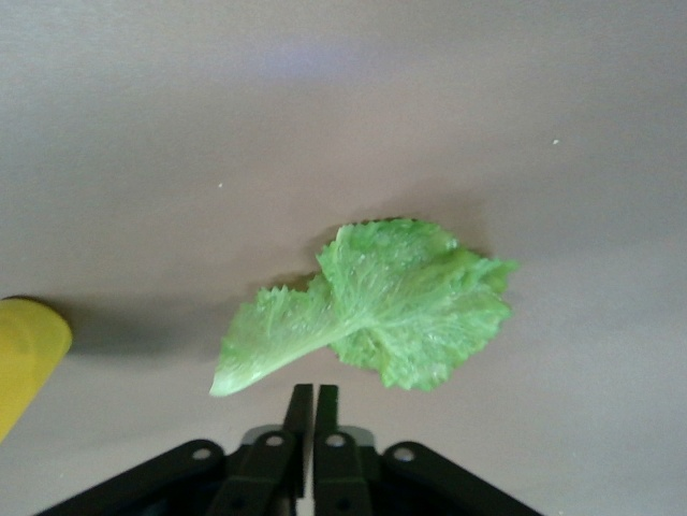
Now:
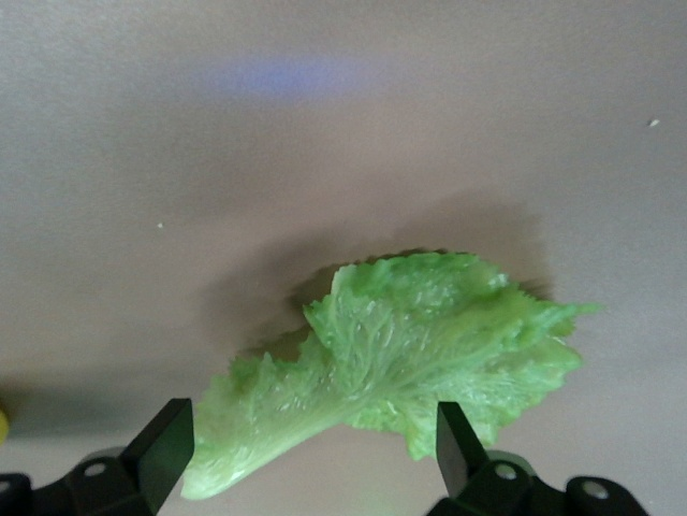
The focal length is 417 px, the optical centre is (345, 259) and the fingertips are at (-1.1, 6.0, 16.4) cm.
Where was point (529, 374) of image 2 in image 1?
[473, 318]
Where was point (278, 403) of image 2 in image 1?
[289, 324]
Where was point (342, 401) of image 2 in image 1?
[336, 325]
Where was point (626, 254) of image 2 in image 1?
[541, 235]
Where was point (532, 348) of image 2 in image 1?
[475, 299]
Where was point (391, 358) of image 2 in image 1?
[373, 297]
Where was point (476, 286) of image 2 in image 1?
[437, 247]
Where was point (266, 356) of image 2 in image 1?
[284, 288]
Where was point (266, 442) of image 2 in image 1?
[278, 352]
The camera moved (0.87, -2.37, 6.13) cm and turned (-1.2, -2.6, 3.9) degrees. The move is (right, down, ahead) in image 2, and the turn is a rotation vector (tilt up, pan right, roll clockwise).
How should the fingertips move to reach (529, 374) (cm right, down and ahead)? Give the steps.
Same point in image 1: (473, 318)
Lens distortion: small
Without the rotation = (473, 318) rotated by (1.2, 2.6, -3.9) degrees = (497, 300)
Parallax in y = 300 - 374 = -74 px
Pixels from centre = 300 - 259 = 41 px
Depth = (focal length * move down - pixels from centre * move ahead) / parallax = (417 * (-2.37) - 41 * 6.13) / (-74) = (-988.29 - 251.33) / (-74) = -1239.62 / (-74) = 16.8 cm
Right of the camera = (x - centre x) * depth / focal length = (529 - 345) * 16.8 / 417 = 7.4 cm
Down from the camera = (y - centre y) * depth / focal length = (374 - 259) * 16.8 / 417 = 4.6 cm
Offset = (right, down, depth) - fingertips = (7.4, 4.6, 16.8) - (-1.1, 6.0, 16.4) = (8.5, -1.4, 0.4) cm
If I closed now, would that point be between the fingertips? no
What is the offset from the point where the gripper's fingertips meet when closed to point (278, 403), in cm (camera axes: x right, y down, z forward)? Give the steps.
Same point in image 1: (289, 324)
Lens distortion: small
Without the rotation = (289, 324) rotated by (1.2, 2.6, -3.9) degrees = (312, 318)
Parallax in y = 318 - 403 = -85 px
Pixels from centre = 318 - 259 = 59 px
Depth = (focal length * move down - pixels from centre * move ahead) / parallax = (417 * (-2.37) - 59 * 6.13) / (-85) = (-988.29 - 361.67) / (-85) = -1349.96 / (-85) = 15.9 cm
Right of the camera = (x - centre x) * depth / focal length = (278 - 345) * 15.9 / 417 = -2.6 cm
Down from the camera = (y - centre y) * depth / focal length = (403 - 259) * 15.9 / 417 = 5.5 cm
Offset = (right, down, depth) - fingertips = (-2.6, 5.5, 15.9) - (-1.1, 6.0, 16.4) = (-1.5, -0.5, -0.5) cm
If I closed now, would that point be between the fingertips? yes
